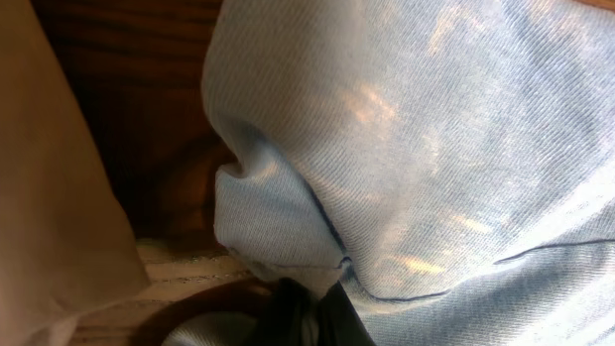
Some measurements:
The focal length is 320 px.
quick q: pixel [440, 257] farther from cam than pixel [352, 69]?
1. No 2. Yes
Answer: 2
